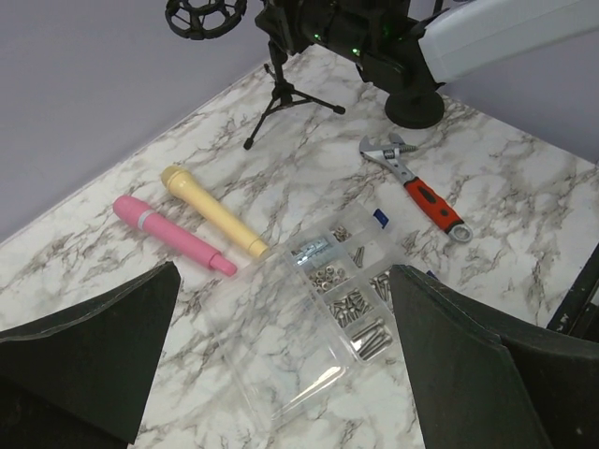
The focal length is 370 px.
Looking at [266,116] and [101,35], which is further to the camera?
[266,116]

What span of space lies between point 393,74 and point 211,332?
395 mm

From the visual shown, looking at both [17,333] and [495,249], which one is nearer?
[17,333]

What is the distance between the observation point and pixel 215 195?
62.8cm

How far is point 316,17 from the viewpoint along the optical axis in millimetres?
422

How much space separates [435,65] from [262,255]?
33.9 cm

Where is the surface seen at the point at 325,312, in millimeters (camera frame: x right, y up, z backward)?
(32, -114, -500)

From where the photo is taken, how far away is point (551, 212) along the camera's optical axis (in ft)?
1.84

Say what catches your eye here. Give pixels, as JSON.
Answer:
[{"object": "clear screw box", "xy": [346, 282]}]

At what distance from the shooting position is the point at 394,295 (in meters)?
0.14

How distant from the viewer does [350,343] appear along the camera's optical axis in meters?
0.48

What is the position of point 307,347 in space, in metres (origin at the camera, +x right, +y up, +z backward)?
(0.007, -0.156, -0.481)

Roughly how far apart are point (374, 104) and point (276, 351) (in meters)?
0.50

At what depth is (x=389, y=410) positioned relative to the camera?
0.43m

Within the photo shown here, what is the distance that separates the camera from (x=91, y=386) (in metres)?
0.09

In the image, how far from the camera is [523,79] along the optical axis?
63.5cm

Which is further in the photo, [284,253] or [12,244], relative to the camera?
[12,244]

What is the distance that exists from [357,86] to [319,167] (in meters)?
0.23
